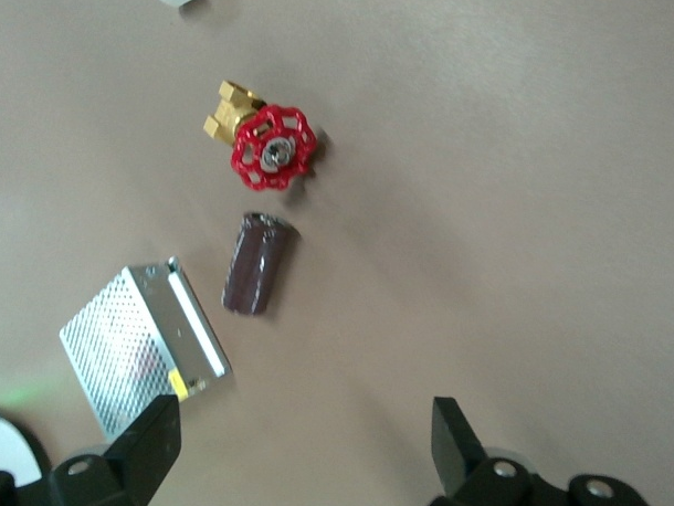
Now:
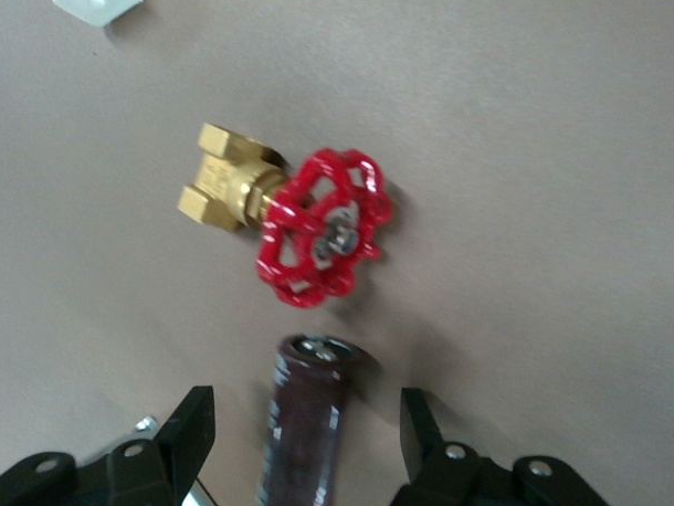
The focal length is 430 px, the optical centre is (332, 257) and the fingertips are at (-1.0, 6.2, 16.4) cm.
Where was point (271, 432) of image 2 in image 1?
[232, 260]
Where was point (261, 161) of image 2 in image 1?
[250, 107]
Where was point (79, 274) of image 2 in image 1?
[143, 163]
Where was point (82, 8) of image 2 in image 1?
out of view
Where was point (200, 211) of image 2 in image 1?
[214, 131]
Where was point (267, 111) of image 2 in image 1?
[263, 76]
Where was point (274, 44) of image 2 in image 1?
[275, 35]
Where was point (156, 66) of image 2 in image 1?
[205, 38]
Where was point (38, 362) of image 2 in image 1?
[113, 217]
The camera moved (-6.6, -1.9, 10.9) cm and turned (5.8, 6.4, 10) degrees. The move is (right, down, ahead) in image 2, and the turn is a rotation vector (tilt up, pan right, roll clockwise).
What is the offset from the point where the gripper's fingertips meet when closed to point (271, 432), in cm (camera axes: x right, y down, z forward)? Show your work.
Match in image 1: (232, 260)
Lens distortion: small
With the camera's turn undone = (232, 260) rotated by (-5.8, -6.4, -10) degrees = (185, 327)
Parallax in y = 327 - 432 = -105 px
Pixels from centre = 327 - 257 = 70 px
Depth = (focal length * move down - pixels from centre * move ahead) / parallax = (430 * (-1.9) - 70 * 10.9) / (-105) = (-817 - 763) / (-105) = -1580 / (-105) = 15.0 cm
Right of the camera = (x - centre x) * depth / focal length = (271 - 332) * 15.0 / 430 = -2.1 cm
Down from the camera = (y - centre y) * depth / focal length = (432 - 257) * 15.0 / 430 = 6.1 cm
From the fingertips = (right, down, depth) - fingertips = (-2.1, 6.1, 15.0) - (-1.0, 6.2, 16.4) = (-1.1, -0.1, -1.4) cm
Is that point where the fingertips would close? yes
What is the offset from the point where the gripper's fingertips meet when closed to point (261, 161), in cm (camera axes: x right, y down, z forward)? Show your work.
Match in image 1: (250, 107)
Lens distortion: small
With the camera's turn undone = (250, 107) rotated by (-5.8, -6.4, -10) degrees = (181, 171)
Parallax in x = 181 - 261 = -80 px
Pixels from centre = 181 - 332 = -151 px
Depth = (focal length * move right - pixels from centre * move ahead) / parallax = (430 * (-6.6) - (-151) * 10.9) / (-80) = (-2838 - (-1645.9)) / (-80) = -1192.1 / (-80) = 14.9 cm
Right of the camera = (x - centre x) * depth / focal length = (261 - 332) * 14.9 / 430 = -2.5 cm
Down from the camera = (y - centre y) * depth / focal length = (161 - 257) * 14.9 / 430 = -3.3 cm
From the fingertips = (right, down, depth) - fingertips = (-2.5, -3.3, 14.9) - (-1.0, 6.2, 16.4) = (-1.5, -9.5, -1.5) cm
Is that point where the fingertips would close? no
